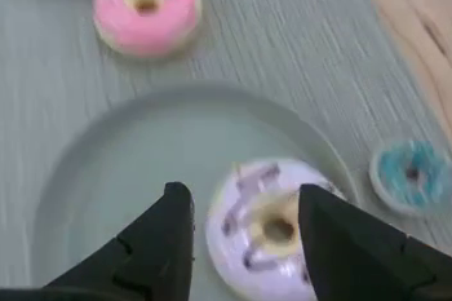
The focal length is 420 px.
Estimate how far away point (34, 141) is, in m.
0.298
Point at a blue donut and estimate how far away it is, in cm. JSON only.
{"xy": [410, 169], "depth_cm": 25.7}
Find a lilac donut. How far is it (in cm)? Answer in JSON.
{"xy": [252, 233], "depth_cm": 22.7}
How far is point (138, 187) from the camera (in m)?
0.275
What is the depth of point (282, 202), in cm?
23.5
